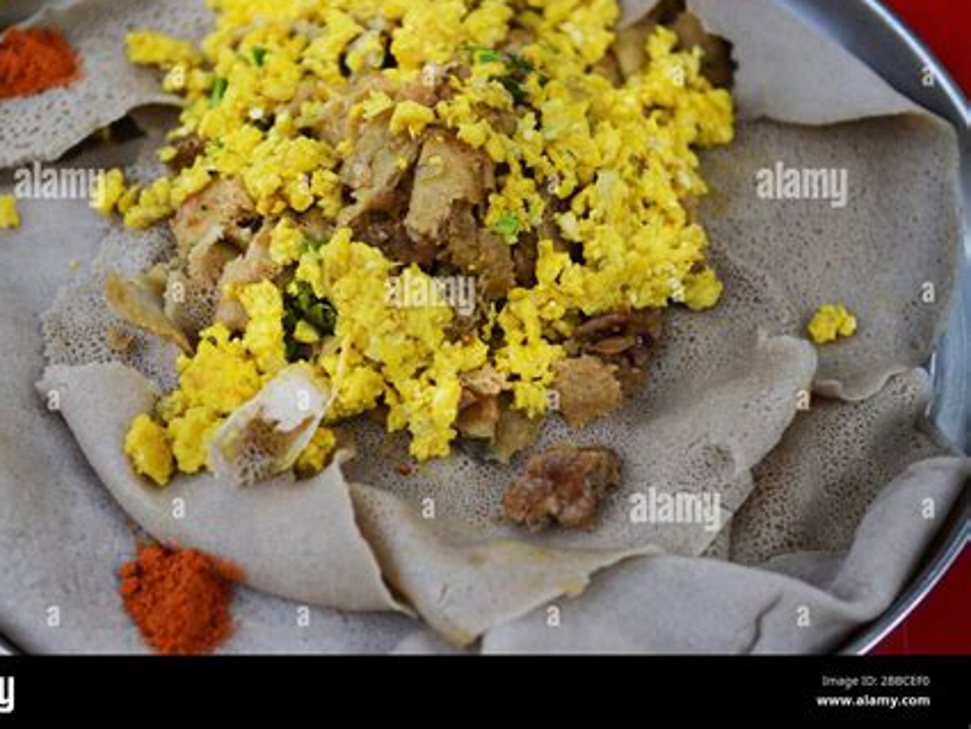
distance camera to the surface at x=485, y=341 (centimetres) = 70.3
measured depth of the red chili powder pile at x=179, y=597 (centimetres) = 66.3
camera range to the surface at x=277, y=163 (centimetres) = 70.5
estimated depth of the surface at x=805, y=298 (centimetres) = 74.2
